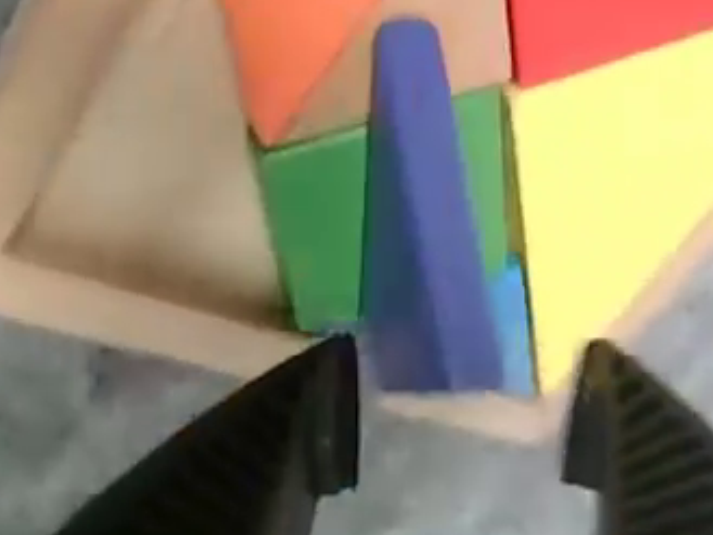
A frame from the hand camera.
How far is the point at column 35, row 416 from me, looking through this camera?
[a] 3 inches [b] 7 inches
[b]
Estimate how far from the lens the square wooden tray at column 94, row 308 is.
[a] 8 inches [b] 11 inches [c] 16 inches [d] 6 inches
[d]
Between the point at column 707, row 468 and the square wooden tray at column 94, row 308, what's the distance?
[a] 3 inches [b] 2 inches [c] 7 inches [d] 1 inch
[a]
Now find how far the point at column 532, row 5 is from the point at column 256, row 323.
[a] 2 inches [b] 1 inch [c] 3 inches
[c]
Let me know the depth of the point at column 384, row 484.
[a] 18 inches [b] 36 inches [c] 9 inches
[c]
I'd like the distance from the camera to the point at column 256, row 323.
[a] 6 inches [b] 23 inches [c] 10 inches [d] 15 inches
[a]
